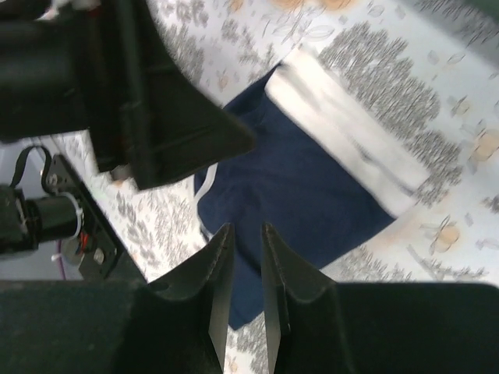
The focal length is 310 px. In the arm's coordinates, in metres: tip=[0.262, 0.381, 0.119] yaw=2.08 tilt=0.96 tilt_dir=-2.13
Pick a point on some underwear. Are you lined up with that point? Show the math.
Underwear: pixel (326, 177)
Where the gripper would land, going straight down: (318, 209)
Gap right in the image ≈ 0.004 m
Gap up in the image ≈ 0.024 m
Image right, in the arm's axes = (cos(yaw), sin(yaw)) = (cos(2.08), sin(2.08)) = (-0.487, 0.873)
Image up, in the arm's axes = (-sin(yaw), cos(yaw)) = (-0.873, -0.487)
Move = gap right × image right + gap up × image up = 0.004 × (-0.487, 0.873) + 0.024 × (-0.873, -0.487) = (-0.023, -0.008) m
New position = tip + move = (0.262, 0.381) + (-0.023, -0.008) = (0.239, 0.373) m
Length of the move = √((-0.023)² + (-0.008)²) = 0.024 m
Lined up (within 0.02 m)? 0.024 ≥ 0.02, so no
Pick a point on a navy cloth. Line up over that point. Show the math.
Navy cloth: pixel (288, 185)
Where the gripper would land, going straight down: (318, 209)
Gap right in the image ≈ -0.024 m
Gap up in the image ≈ 0.017 m
Image right, in the arm's axes = (cos(yaw), sin(yaw)) = (cos(2.08), sin(2.08)) = (-0.487, 0.873)
Image up, in the arm's axes = (-sin(yaw), cos(yaw)) = (-0.873, -0.487)
Move = gap right × image right + gap up × image up = -0.024 × (-0.487, 0.873) + 0.017 × (-0.873, -0.487) = (-0.003, -0.029) m
New position = tip + move = (0.262, 0.381) + (-0.003, -0.029) = (0.259, 0.352) m
Length of the move = √((-0.003)² + (-0.029)²) = 0.029 m
Lined up before the move (within 0.02 m)? 0.029 ≥ 0.02, so no
